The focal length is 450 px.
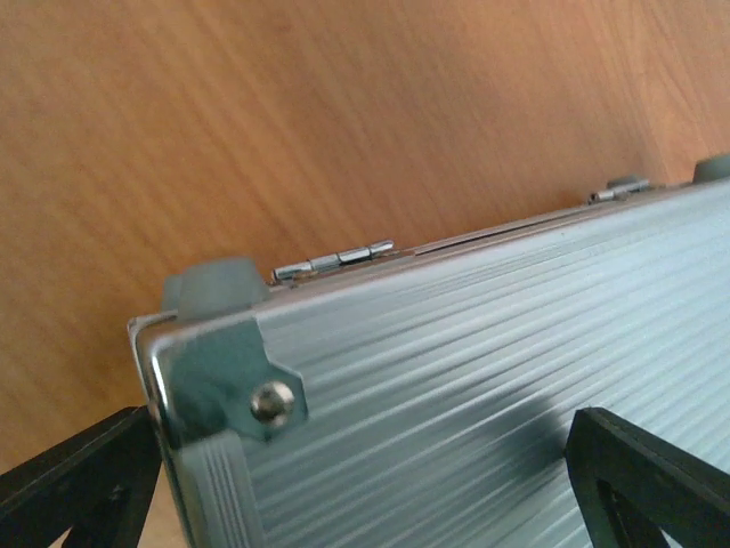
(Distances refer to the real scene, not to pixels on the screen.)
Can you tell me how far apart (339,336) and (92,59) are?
0.098 metres

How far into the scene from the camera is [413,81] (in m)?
0.156

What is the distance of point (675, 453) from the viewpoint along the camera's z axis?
2.74 inches

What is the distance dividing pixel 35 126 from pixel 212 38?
5.1cm

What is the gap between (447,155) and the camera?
0.163 meters

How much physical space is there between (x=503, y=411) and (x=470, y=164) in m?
0.106

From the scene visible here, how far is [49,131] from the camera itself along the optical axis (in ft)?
0.347

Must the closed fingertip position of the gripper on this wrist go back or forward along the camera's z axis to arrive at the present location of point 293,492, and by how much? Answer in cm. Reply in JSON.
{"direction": "back", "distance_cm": 2.6}

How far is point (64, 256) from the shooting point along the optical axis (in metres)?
0.107

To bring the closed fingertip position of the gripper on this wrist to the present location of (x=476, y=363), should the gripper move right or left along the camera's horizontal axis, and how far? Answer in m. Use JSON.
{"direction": "right", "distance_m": 0.021}

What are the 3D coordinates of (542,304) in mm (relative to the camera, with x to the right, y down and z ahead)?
(38, 6, 93)

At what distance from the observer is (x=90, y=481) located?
7.2cm

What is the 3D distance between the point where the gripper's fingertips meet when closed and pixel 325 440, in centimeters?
2.6

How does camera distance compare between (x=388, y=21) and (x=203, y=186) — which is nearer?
(x=203, y=186)

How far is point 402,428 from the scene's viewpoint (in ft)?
0.256

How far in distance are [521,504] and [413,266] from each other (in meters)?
0.054

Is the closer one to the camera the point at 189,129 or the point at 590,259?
the point at 590,259

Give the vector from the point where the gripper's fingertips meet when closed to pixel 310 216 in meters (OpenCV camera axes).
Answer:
(-0.016, -0.053, 0.042)

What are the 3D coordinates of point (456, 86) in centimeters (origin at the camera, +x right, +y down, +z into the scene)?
(3.6, -7.1, 16.6)

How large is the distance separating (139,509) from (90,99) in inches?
3.77

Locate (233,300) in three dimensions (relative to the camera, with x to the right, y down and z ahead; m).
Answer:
(-0.020, 0.004, 0.070)

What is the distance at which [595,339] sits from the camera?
99 mm

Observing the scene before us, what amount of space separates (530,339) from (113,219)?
10.3 cm

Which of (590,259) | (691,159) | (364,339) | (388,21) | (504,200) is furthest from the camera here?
(691,159)

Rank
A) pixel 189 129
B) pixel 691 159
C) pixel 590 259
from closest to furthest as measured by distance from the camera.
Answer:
pixel 590 259 → pixel 189 129 → pixel 691 159

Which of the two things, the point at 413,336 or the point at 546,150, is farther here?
the point at 546,150

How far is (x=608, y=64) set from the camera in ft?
0.689
